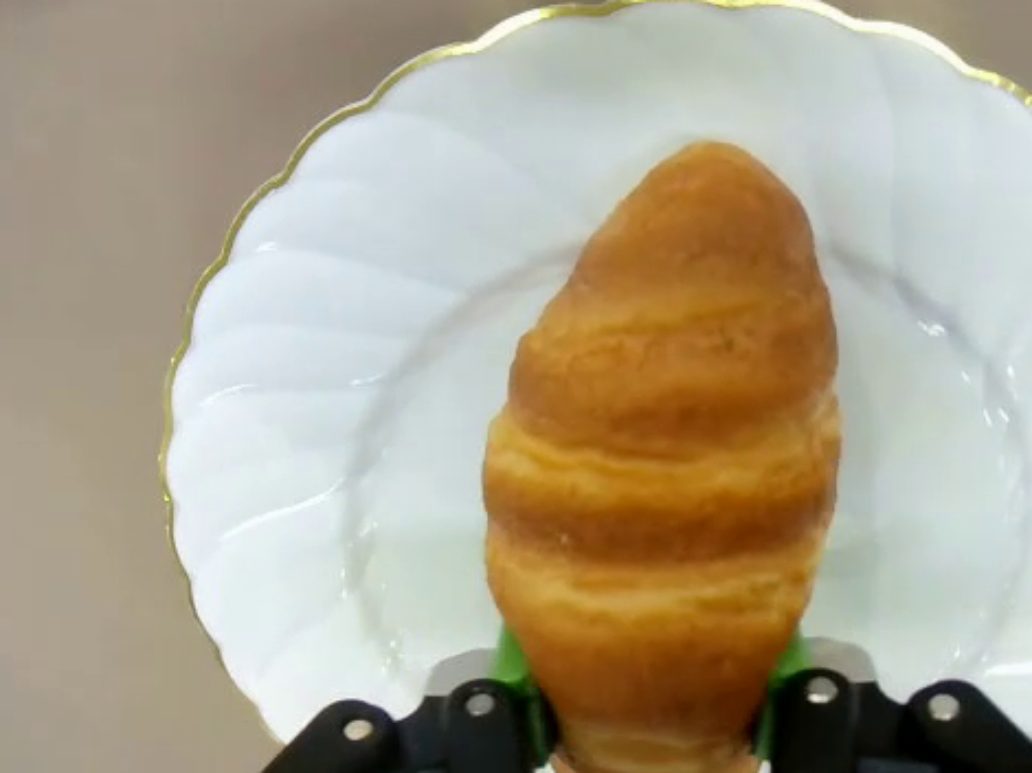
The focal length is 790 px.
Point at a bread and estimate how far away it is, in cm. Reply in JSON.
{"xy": [666, 482], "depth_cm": 10.7}
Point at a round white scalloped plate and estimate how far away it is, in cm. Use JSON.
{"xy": [1006, 416], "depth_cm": 13.6}
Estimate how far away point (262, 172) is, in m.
0.137
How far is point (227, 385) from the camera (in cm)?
14.0
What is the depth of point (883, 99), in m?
0.113
